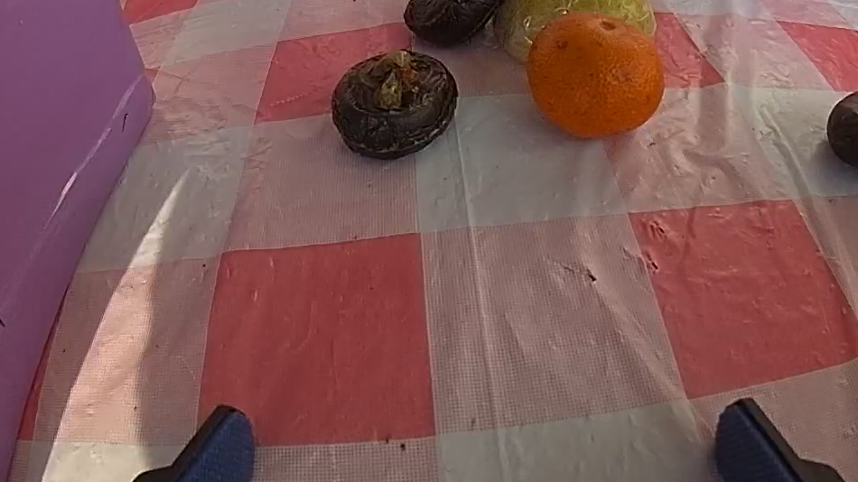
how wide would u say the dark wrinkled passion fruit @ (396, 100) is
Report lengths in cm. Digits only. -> 3.7
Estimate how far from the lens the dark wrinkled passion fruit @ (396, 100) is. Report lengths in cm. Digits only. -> 15.0
